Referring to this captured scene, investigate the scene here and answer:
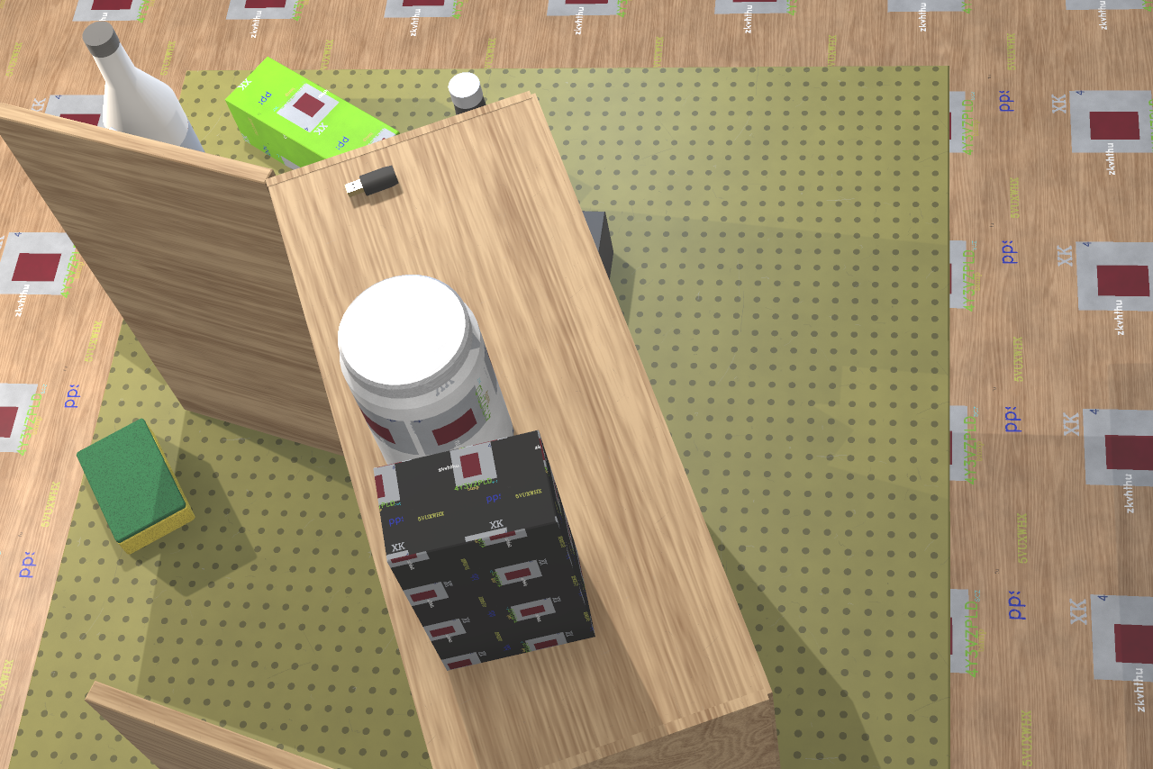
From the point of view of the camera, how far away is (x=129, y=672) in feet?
5.545

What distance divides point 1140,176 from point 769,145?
3.268 ft

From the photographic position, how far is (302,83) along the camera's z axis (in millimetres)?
1920

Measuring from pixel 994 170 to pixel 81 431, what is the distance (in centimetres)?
142.2

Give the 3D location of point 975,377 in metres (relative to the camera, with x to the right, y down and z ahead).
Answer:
(0.562, -0.010, 2.532)

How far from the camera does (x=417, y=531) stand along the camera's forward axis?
98.4cm

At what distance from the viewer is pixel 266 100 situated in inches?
75.37

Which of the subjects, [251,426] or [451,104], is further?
[451,104]

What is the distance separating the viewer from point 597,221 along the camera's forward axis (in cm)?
178.1

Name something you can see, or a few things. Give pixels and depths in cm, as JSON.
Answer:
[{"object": "jar", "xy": [420, 369], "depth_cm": 105.5}, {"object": "box", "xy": [299, 117], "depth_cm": 189.7}]

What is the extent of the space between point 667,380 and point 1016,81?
4.114ft

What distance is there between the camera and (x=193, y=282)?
5.047ft

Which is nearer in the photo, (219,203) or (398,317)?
(398,317)

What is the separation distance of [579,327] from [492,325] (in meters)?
0.061

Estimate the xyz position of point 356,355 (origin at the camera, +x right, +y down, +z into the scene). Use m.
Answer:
(-0.131, -0.017, 1.066)

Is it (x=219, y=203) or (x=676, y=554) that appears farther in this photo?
(x=219, y=203)

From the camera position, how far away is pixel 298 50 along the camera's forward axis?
9.830 ft

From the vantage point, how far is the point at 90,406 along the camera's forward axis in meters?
2.704
